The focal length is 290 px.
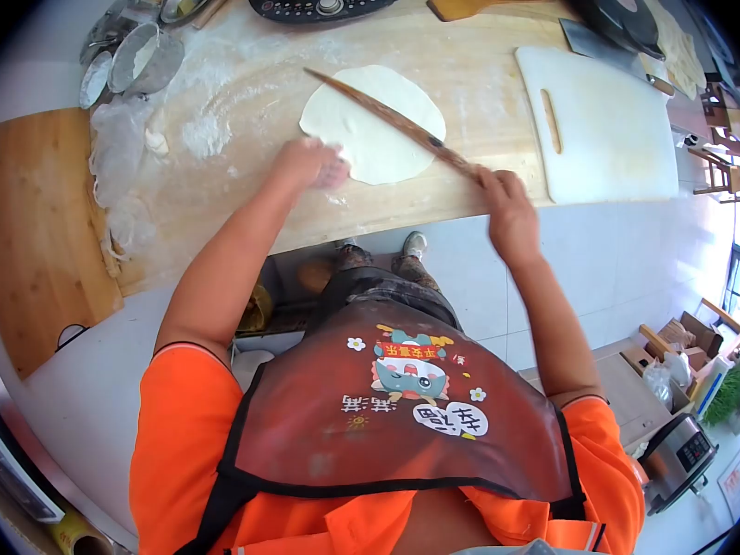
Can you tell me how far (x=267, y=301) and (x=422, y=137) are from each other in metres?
0.983

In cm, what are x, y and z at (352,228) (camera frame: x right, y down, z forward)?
(-2.8, -7.8, 45.2)

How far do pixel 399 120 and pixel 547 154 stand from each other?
0.849ft

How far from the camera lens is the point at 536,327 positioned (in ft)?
1.141

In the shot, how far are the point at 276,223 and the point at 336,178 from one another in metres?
0.132

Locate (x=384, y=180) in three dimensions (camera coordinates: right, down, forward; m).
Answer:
(0.022, -0.150, 0.421)

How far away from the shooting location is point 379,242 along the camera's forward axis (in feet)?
3.931

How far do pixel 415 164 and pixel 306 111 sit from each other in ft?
0.641

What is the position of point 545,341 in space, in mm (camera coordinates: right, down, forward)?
(245, 87, 333)

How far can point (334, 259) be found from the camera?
1.127m

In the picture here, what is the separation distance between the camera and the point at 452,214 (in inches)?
17.65

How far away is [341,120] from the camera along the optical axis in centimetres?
39.6

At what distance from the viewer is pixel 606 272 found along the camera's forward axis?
1144mm

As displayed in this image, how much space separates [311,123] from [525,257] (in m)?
0.378

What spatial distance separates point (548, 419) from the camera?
20.0 centimetres

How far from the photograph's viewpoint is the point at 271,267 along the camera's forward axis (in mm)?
1316

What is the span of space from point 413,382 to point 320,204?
1.028 ft

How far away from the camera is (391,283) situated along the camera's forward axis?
0.509 metres
